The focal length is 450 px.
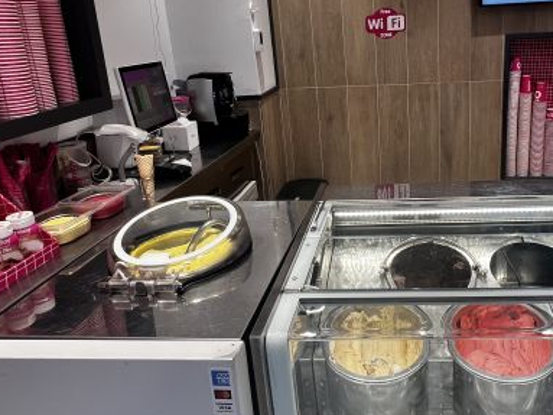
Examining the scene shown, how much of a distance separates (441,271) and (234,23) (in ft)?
7.42

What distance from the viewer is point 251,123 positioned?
3.10 meters

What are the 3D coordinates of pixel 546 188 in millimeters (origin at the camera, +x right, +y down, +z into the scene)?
(828, -56, 1245)

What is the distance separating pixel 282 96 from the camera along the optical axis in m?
3.41

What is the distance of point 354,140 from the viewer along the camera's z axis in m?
3.40

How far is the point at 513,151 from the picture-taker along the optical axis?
10.2 feet

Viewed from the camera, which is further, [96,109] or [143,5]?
[143,5]

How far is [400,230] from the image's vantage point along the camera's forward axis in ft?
4.23

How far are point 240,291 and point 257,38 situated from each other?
2.29 meters

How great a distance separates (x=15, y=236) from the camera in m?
1.23

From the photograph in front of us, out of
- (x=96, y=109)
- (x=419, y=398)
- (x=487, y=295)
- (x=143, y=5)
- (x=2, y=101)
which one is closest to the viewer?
(x=487, y=295)

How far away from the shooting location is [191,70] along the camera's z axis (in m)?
3.04

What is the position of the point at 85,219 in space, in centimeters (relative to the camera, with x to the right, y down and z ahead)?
(-52, 2, 148)

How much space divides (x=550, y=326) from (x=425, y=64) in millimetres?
2599

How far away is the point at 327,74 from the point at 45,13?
1895 mm

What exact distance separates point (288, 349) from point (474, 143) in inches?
111

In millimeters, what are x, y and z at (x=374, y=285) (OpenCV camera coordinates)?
(257, 188, 1135)

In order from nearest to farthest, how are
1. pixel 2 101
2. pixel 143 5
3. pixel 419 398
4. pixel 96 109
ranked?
pixel 419 398, pixel 2 101, pixel 96 109, pixel 143 5

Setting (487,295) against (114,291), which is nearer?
(487,295)

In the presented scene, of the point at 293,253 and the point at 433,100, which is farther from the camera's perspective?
the point at 433,100

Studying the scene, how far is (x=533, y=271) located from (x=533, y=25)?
2.41 m

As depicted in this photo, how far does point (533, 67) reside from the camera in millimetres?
2892

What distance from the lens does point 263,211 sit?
4.41 feet
